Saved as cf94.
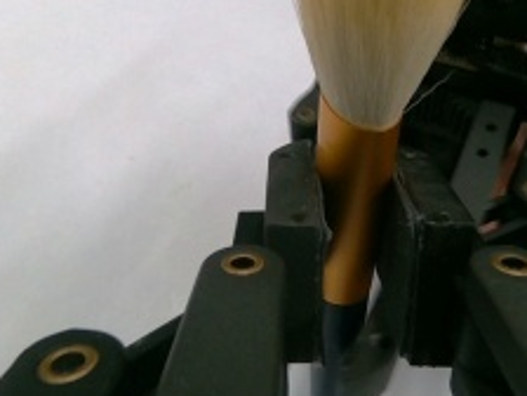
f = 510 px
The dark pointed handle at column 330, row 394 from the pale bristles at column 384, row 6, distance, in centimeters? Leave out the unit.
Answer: 9
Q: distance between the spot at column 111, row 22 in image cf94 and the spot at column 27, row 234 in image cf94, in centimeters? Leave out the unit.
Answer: 20
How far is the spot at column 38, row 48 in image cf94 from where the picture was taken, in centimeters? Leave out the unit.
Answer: 33
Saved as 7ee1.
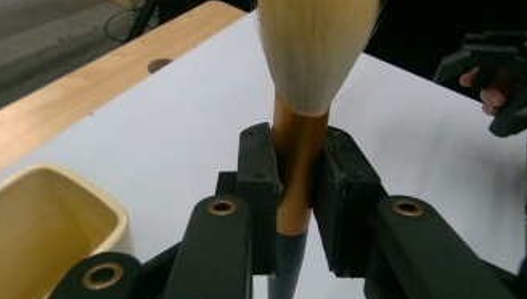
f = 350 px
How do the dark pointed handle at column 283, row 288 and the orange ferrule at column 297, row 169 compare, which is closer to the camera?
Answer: orange ferrule
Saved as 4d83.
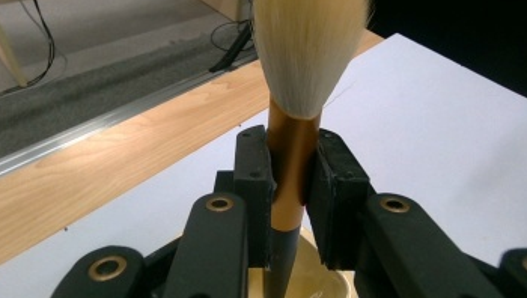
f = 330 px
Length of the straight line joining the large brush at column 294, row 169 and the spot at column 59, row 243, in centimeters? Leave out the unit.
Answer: 24
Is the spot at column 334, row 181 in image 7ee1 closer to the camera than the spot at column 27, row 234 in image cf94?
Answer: yes
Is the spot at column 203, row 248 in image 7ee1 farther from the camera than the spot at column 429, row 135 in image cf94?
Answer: no
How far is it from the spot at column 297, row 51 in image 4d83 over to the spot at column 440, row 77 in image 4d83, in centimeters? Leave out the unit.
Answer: 52
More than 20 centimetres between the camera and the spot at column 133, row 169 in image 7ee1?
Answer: yes
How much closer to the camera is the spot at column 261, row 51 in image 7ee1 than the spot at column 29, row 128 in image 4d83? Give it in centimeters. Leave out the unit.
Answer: 61
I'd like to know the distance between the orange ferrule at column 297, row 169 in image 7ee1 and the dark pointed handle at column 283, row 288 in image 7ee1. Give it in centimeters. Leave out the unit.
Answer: 6
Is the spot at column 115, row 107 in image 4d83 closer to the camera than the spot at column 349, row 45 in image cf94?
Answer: no
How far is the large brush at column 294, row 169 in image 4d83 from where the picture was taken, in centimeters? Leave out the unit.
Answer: 10
